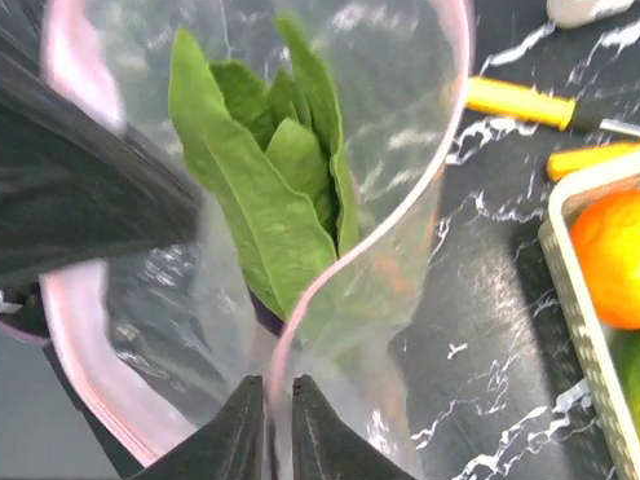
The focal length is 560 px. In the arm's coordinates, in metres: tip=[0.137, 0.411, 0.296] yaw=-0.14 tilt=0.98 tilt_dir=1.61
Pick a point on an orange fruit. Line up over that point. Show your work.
Orange fruit: at (626, 250)
Where the gripper would land: (374, 366)
Error right in the image ≈ 0.147 m
Error up in the image ≈ 0.064 m
Image right, in the arm's axes = (cos(yaw), sin(yaw)) = (cos(-0.14), sin(-0.14)) = (0.990, -0.140)
Image up, in the arm's axes = (-sin(yaw), cos(yaw)) = (0.140, 0.990)
Move = error right · image right + error up · image up = 0.147 · (0.990, -0.140) + 0.064 · (0.140, 0.990) = (0.154, 0.043) m
Goal = tip + move = (0.137, 0.411) + (0.154, 0.043) = (0.291, 0.454) m
Distance to move = √(0.154² + 0.043²) = 0.160 m
Lined up before moving (within 0.02 m)? 0.160 ≥ 0.02, so no
